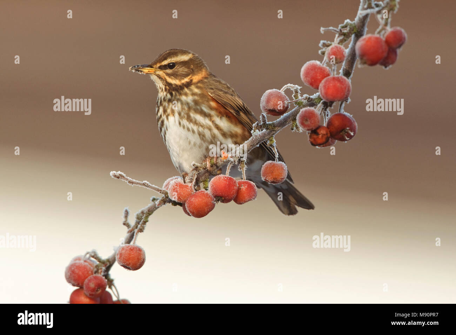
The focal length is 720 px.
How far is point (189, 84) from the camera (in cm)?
58.9
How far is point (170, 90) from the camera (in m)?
0.587
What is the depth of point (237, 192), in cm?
42.0
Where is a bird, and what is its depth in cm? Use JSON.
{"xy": [209, 121], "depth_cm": 56.9}
